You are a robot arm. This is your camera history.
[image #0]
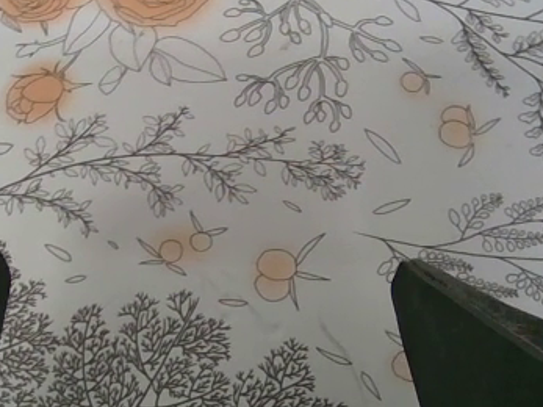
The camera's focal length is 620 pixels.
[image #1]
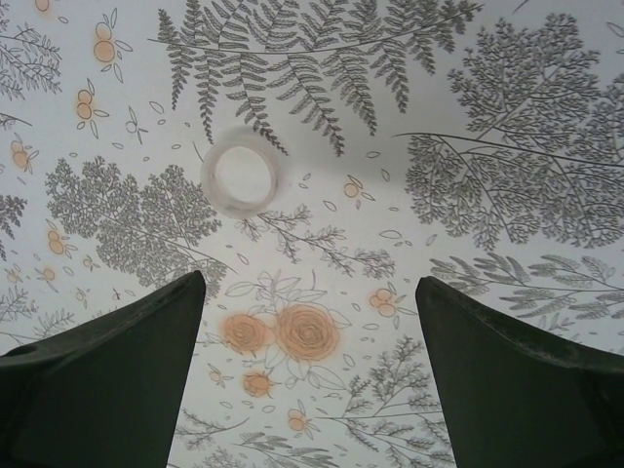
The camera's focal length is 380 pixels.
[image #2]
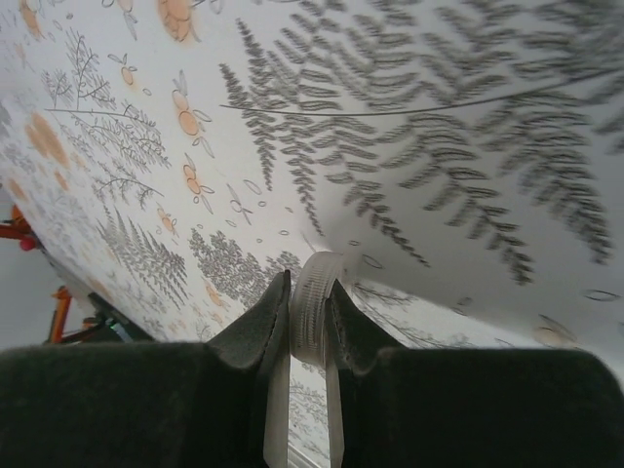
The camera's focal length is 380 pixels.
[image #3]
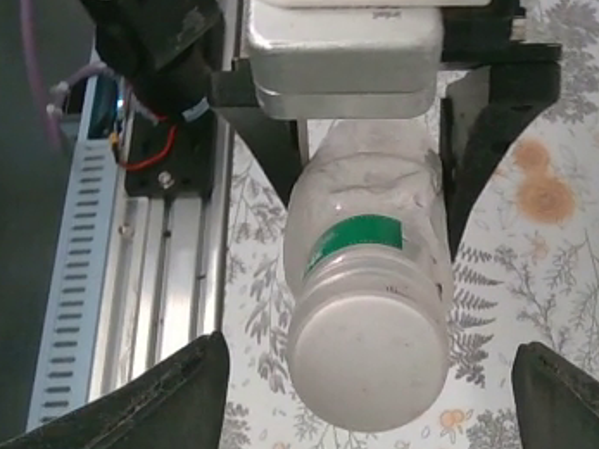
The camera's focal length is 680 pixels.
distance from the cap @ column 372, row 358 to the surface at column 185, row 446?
Approx. 5.7 cm.
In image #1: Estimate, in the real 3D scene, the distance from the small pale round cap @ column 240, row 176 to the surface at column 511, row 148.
Approx. 13.9 cm.
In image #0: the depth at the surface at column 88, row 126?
Approx. 18.6 cm.
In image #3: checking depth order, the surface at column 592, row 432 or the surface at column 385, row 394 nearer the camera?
The surface at column 592, row 432.
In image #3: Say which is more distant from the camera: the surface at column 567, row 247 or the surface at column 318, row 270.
The surface at column 567, row 247.
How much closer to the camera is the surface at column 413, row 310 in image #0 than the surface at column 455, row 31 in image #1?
3.2 cm.
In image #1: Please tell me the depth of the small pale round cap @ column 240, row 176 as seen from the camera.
Approx. 21.5 cm.
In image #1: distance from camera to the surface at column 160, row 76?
Approx. 20.8 cm.
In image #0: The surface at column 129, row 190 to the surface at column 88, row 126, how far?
Approx. 2.5 cm.
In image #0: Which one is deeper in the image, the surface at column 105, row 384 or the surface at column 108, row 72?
The surface at column 108, row 72.
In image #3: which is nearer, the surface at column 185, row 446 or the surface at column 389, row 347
The surface at column 185, row 446.
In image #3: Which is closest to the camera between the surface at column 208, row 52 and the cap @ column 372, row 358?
The cap @ column 372, row 358.
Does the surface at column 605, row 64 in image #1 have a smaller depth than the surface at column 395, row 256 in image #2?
No.
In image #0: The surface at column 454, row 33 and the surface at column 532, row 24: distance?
Approx. 2.4 cm.
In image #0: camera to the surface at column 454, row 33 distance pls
Approx. 19.7 cm.
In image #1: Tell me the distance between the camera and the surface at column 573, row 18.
Approx. 16.1 cm.
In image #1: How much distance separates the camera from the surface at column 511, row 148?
Approx. 18.1 cm.
